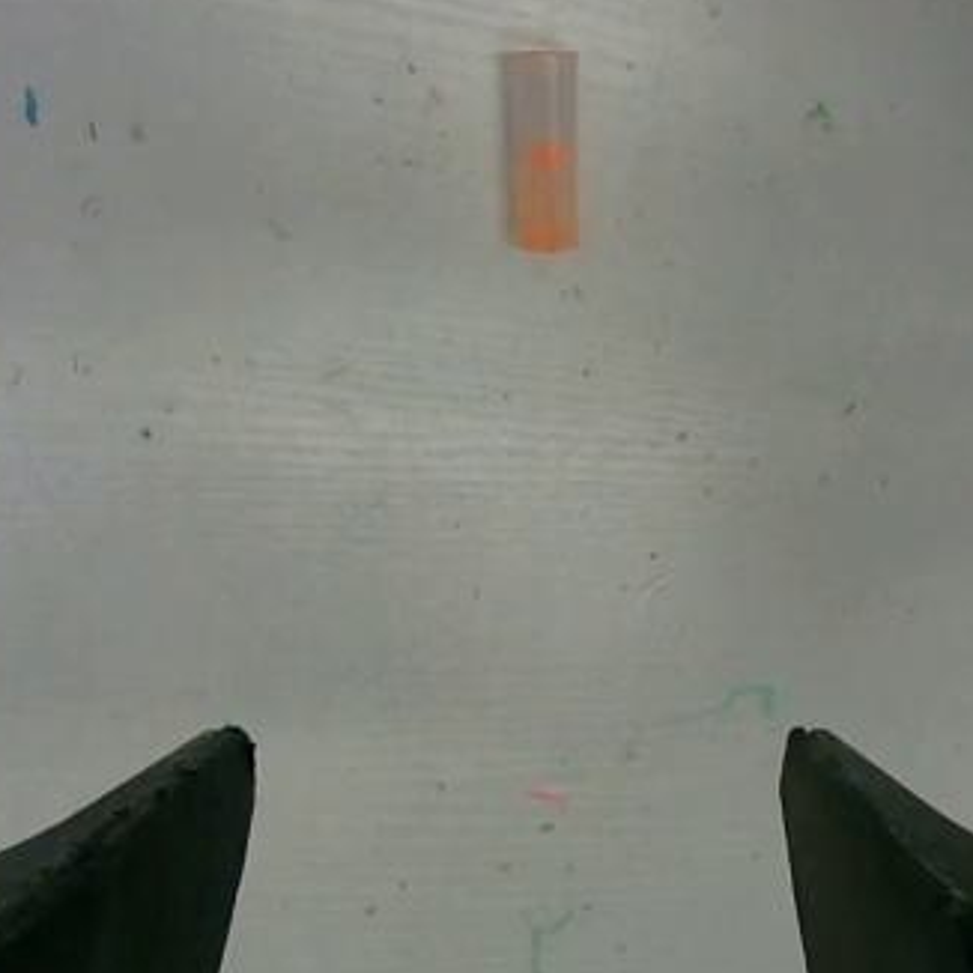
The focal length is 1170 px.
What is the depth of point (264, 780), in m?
0.28
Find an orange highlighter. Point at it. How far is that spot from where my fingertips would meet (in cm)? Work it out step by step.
Where the fingertips would meet: at (533, 754), depth ≈ 14.8 cm
Orange highlighter: at (535, 76), depth ≈ 23.4 cm
Forward = object depth - fingertip depth = 23.4 - 14.8 = 8.6 cm
Right of the fingertips ≈ -0.4 cm
Down from the fingertips ≈ -12.2 cm
Total distance = √(forward² + right² + down²) = √(8.6² + (-0.4)² + (-12.2)²) = 14.9 cm
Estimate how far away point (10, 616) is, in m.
0.24
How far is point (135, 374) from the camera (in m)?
0.23
